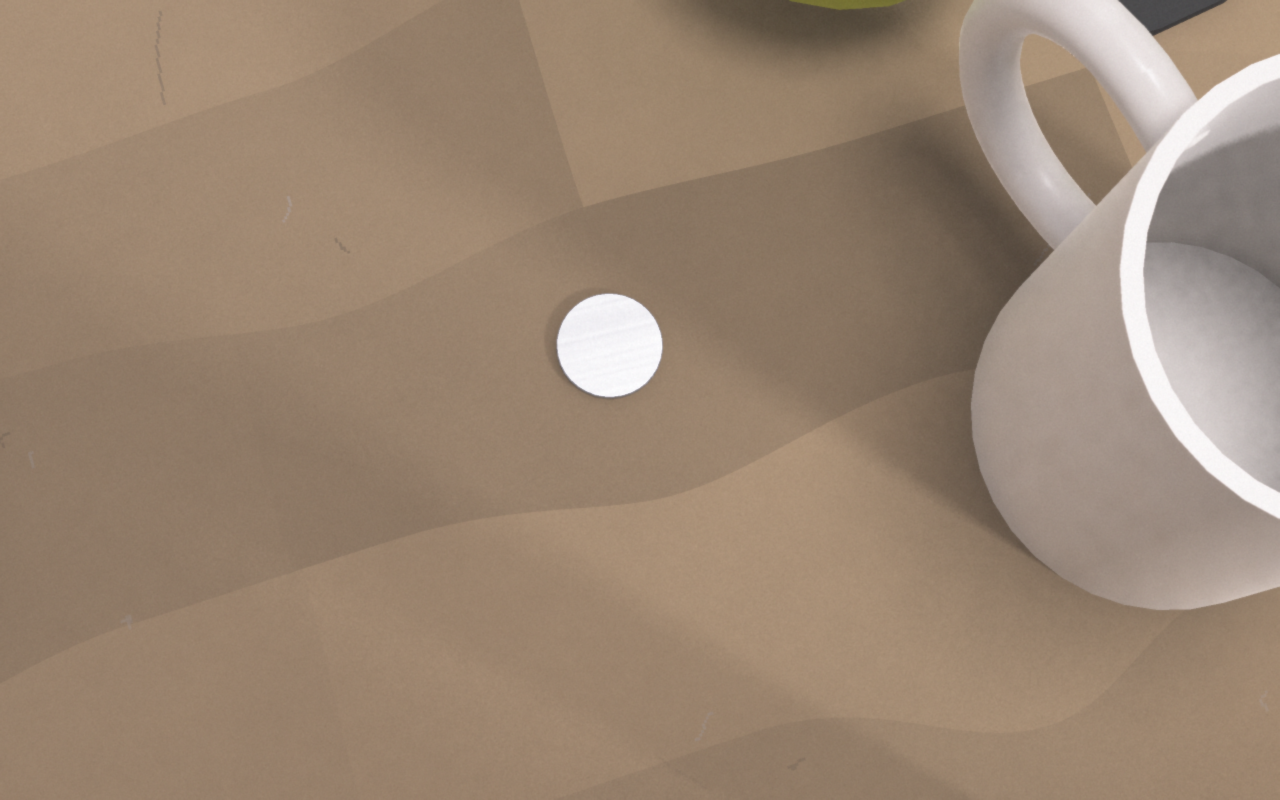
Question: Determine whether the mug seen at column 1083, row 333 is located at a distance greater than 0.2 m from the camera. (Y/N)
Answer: Y

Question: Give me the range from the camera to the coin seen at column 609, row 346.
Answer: 0.394 m

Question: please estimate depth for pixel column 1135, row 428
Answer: 0.306 m

